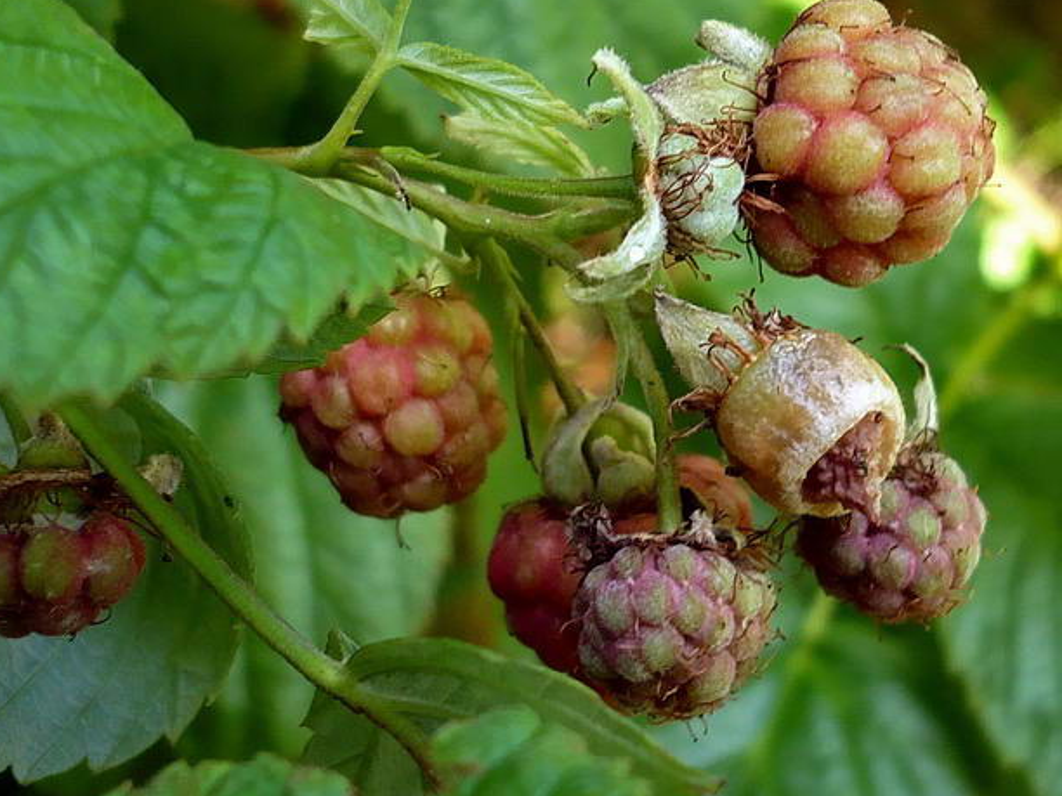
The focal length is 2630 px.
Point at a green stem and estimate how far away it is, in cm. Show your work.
Pixel: (247, 593)
Opposite edges: (59, 413), (438, 781)
Span in the image = √((438 − 59)² + (781 − 413)²) = 528 px
Actual span ≈ 3.5 cm
Depth = focal length × actual span ÷ span in the image = 2630 × 3.5 ÷ 528 = 17.4 cm
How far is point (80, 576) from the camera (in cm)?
16.8
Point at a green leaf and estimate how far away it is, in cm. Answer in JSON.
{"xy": [30, 228], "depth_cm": 14.9}
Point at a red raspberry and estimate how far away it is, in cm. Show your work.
Pixel: (863, 144)
Opposite edges: (835, 280), (887, 13)
Span in the image = √((887 − 835)² + (280 − 13)²) = 272 px
Actual span ≈ 1.7 cm
Depth = focal length × actual span ÷ span in the image = 2630 × 1.7 ÷ 272 = 16.4 cm
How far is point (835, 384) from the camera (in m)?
0.165
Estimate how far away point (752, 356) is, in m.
0.168
